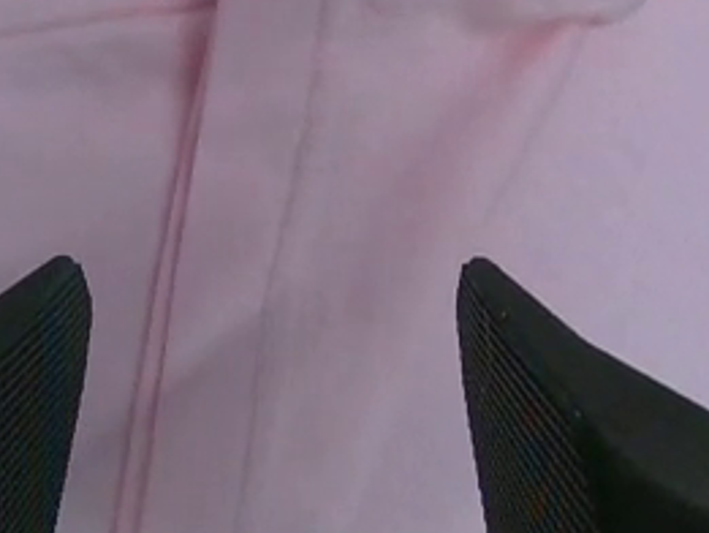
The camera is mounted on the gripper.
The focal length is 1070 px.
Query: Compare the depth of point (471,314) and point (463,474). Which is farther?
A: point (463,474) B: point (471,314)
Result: A: point (463,474)
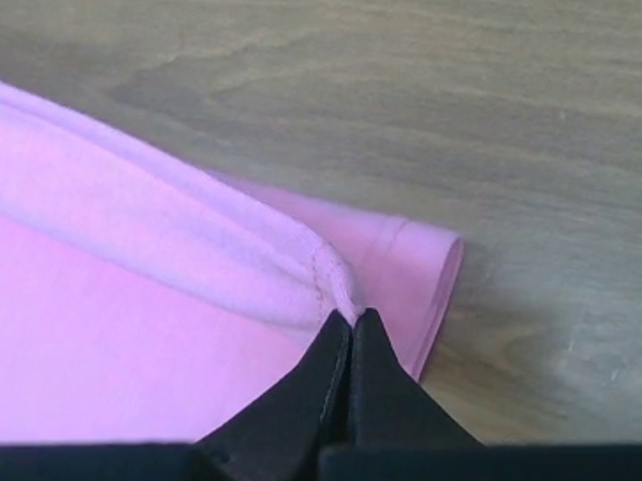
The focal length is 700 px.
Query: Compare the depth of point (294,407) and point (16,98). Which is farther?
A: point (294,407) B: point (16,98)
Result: B: point (16,98)
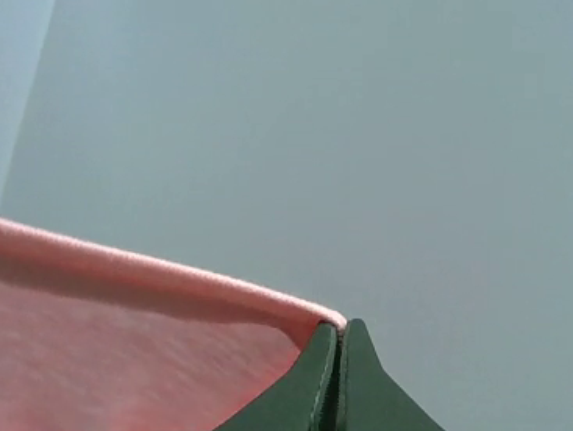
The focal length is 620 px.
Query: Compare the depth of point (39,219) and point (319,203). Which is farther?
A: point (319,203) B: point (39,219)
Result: B: point (39,219)
